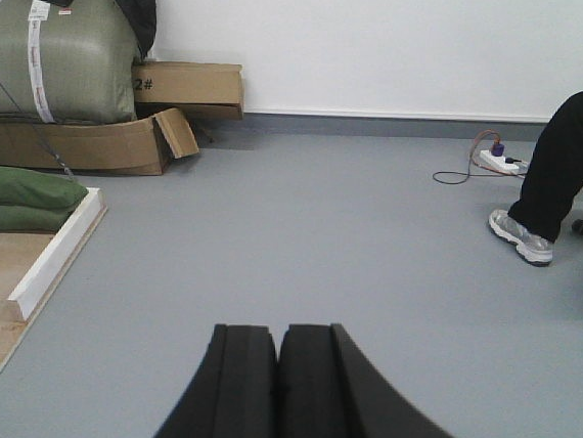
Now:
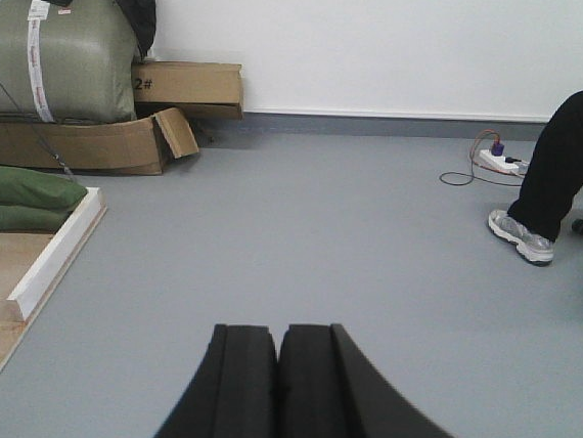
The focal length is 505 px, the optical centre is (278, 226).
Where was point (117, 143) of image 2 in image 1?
[117, 144]
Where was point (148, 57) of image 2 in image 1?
[149, 58]
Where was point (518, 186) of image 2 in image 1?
[518, 187]
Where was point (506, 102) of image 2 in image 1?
[506, 103]
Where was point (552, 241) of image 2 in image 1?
[552, 241]
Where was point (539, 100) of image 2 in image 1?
[539, 101]
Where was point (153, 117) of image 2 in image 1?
[154, 117]
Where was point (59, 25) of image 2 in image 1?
[60, 25]
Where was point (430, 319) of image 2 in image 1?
[429, 320]
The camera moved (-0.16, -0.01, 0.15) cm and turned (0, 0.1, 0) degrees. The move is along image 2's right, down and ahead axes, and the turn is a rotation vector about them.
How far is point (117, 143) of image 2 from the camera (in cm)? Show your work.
Match in image 1: (117, 144)
Lens distortion: small
With the camera's turn undone = (117, 144) rotated by (0, -0.1, 0) degrees = (116, 144)
Disparity in x = 116 - 117 = -1 px, too small to triangulate
Depth ≈ 214.0 cm
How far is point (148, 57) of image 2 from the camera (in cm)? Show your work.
Match in image 1: (149, 58)
Lens distortion: small
With the camera's turn undone = (149, 58) rotated by (0, -0.1, 0) degrees = (148, 58)
Disparity in y = 58 - 57 = 1 px, too small to triangulate
Depth ≈ 255.3 cm
